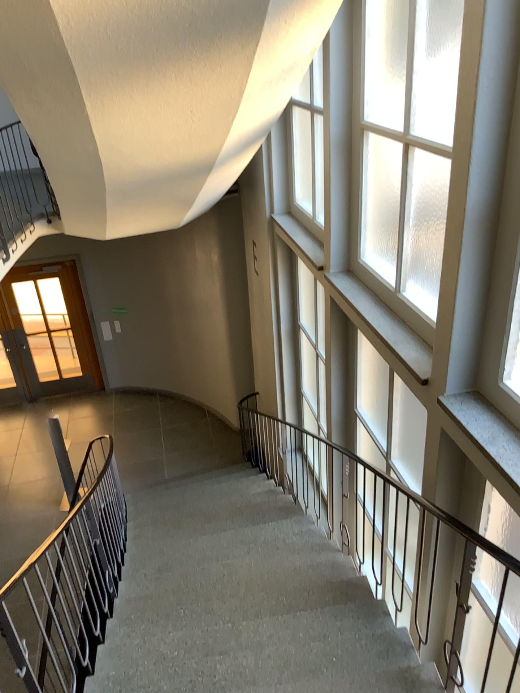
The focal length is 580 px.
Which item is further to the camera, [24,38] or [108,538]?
[108,538]

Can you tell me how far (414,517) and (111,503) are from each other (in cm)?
226

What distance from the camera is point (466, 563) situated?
2.98 meters

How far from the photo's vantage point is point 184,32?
2.31 metres

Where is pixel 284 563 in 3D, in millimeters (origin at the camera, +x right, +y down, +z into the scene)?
(181, 1590, 4098)

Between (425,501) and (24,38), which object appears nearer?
(24,38)

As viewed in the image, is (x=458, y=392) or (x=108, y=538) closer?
(x=458, y=392)

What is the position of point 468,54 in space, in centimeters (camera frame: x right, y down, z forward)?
(75, -102, 207)

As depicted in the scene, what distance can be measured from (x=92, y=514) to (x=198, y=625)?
1.08 meters

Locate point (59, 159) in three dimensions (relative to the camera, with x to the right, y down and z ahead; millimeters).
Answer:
(-1256, -1131, 3643)

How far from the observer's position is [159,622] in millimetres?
3324

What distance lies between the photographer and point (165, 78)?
2625 mm

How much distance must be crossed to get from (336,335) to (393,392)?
103 cm

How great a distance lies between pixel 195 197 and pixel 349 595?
3201 millimetres

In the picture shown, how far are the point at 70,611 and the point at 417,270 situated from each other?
2.45 meters

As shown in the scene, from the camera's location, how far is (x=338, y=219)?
401 cm

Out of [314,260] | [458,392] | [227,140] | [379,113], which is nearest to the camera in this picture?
[458,392]

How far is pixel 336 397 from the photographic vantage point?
476 centimetres

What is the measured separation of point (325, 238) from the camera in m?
4.45

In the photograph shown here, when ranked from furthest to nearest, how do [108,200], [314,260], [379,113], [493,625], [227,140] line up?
[314,260] > [108,200] > [227,140] > [379,113] > [493,625]

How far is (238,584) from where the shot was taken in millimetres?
3768

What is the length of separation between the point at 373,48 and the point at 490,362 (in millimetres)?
1979

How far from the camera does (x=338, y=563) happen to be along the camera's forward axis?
4055mm
